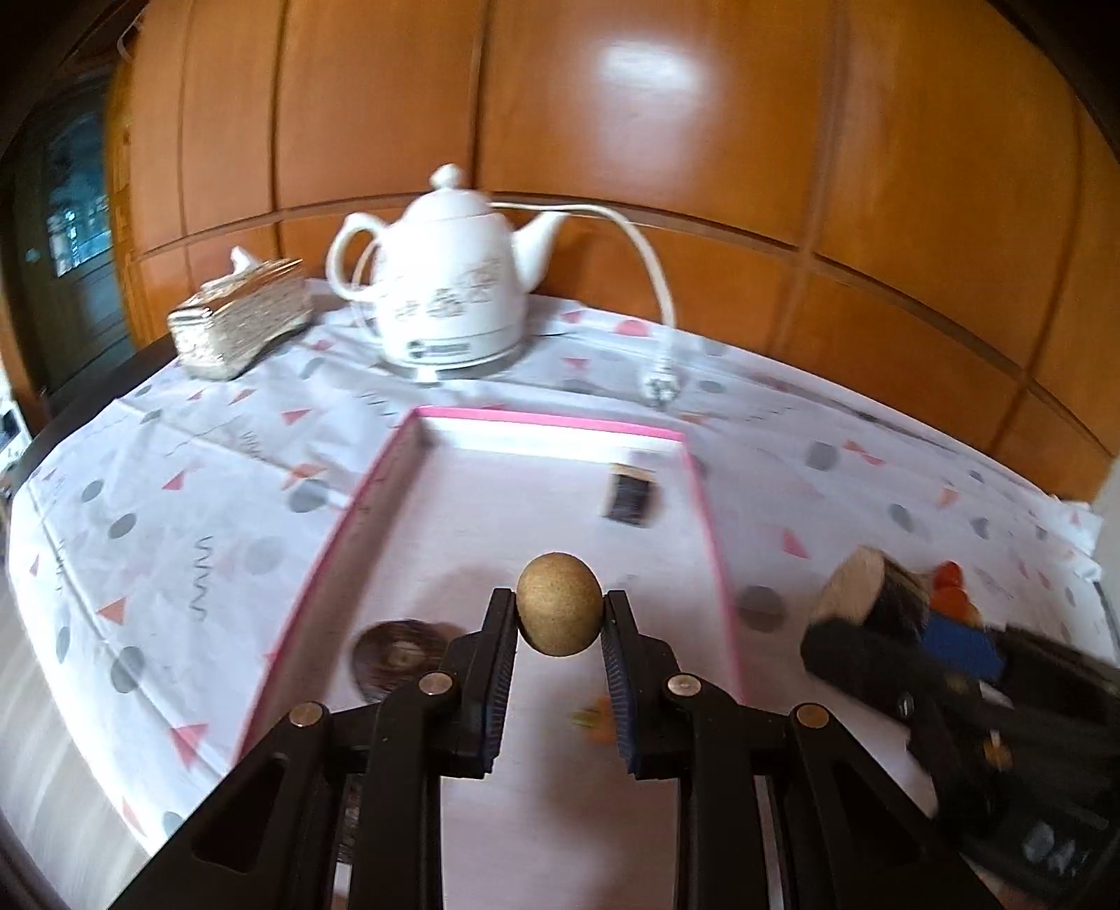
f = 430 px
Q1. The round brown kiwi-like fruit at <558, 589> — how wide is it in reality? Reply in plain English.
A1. The round brown kiwi-like fruit at <558, 589>: about 0.9 inches.

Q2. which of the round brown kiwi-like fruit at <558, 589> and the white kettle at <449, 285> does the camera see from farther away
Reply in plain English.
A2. The white kettle is farther.

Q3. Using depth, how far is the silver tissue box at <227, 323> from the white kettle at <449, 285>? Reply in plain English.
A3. ~10.7 inches

